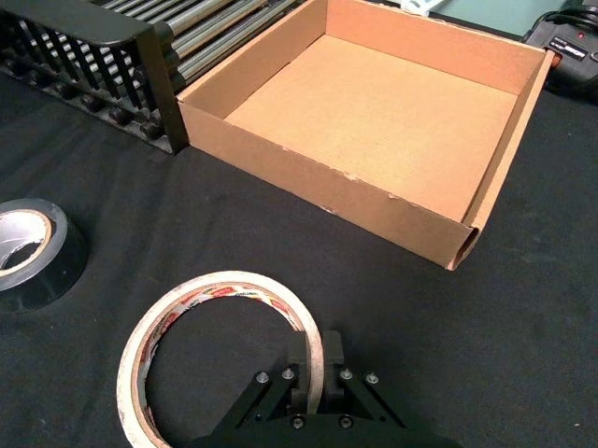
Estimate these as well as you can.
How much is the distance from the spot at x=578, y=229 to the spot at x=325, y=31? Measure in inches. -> 11.0 inches.
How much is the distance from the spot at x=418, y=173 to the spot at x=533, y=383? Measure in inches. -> 5.5 inches.
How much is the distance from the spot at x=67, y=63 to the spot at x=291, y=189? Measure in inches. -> 7.7 inches.
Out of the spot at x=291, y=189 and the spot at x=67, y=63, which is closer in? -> The spot at x=291, y=189.
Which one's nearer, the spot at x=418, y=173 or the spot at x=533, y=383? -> The spot at x=533, y=383.
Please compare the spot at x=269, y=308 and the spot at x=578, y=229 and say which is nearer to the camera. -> The spot at x=269, y=308.
